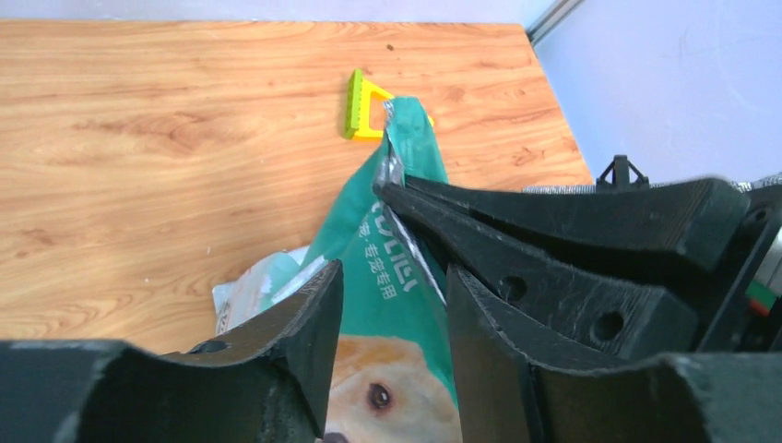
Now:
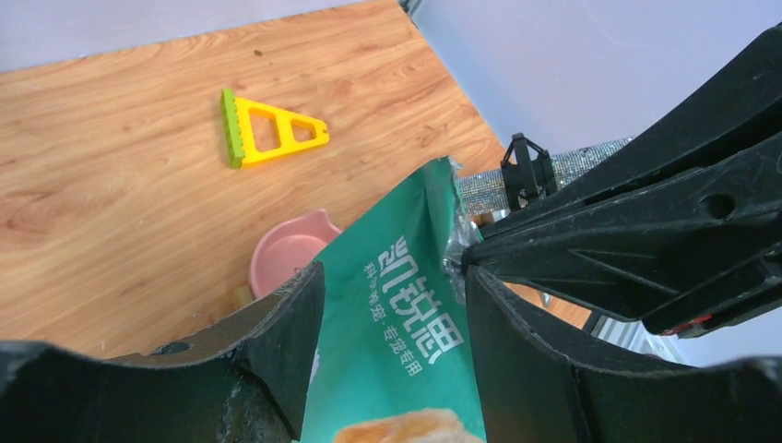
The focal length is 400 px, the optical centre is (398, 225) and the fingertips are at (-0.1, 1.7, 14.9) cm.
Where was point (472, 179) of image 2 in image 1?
[565, 188]
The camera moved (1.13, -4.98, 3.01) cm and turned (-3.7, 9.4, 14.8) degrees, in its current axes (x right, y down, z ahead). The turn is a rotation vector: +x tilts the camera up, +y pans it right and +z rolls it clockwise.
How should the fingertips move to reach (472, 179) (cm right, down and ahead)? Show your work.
Same point in image 1: (565, 188)
Lens distortion: small
Corrected for the turn = (565, 188) rotated by (3.7, -9.4, -14.8) degrees = (477, 133)
Disparity in y = 133 - 179 = -46 px
Pixels from centre = 133 - 225 = -92 px
Depth = (focal length * move down - pixels from centre * move ahead) / disparity = (400 * (-4.98) - (-92) * 3.01) / (-46) = (-1992 - (-276.92)) / (-46) = -1715.08 / (-46) = 37.3 cm
Right of the camera = (x - centre x) * depth / focal length = (472 - 398) * 37.3 / 400 = 6.9 cm
Down from the camera = (y - centre y) * depth / focal length = (179 - 225) * 37.3 / 400 = -4.3 cm
From the fingertips = (right, down, depth) - fingertips = (6.9, -4.3, 37.3) - (-0.1, 1.7, 14.9) = (7.0, -6.0, 22.4) cm
Would the fingertips close on that exact spot? no
